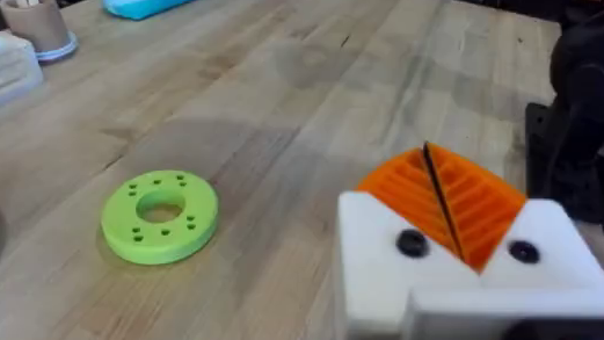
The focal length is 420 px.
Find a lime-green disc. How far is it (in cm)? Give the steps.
Pixel: (150, 243)
Edge pixels: (102, 217), (216, 217)
Span in pixels = 216 - 102 = 114 px
Physical span: about 8.5 cm
Depth = focal length * physical span / span in pixels = 420 * 8.5 / 114 = 31.3 cm
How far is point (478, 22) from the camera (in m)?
0.807
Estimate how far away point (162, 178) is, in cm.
36.4
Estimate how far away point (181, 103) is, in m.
0.487
